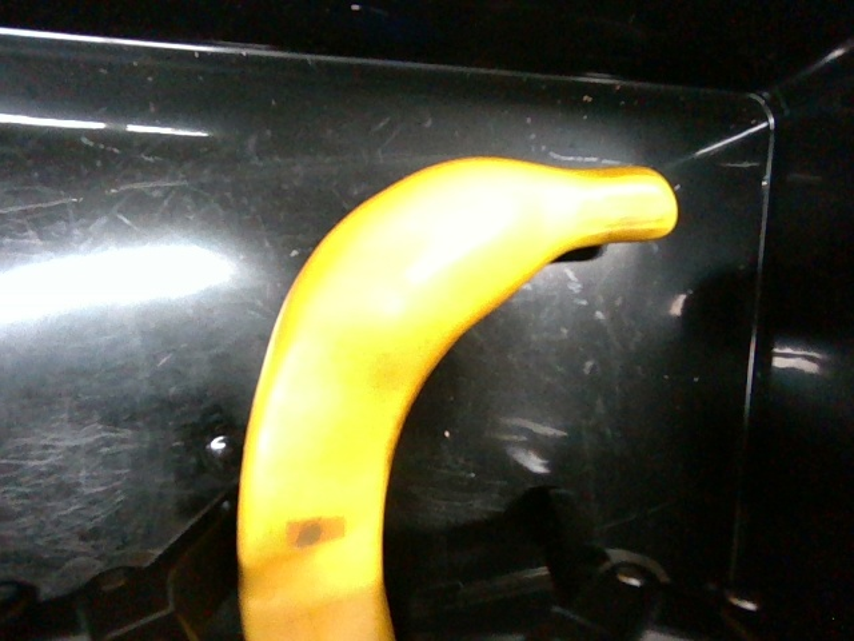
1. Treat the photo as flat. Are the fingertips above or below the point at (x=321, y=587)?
Above
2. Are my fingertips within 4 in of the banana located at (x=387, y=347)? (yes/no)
Yes
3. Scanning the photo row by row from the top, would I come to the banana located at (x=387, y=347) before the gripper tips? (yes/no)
Yes
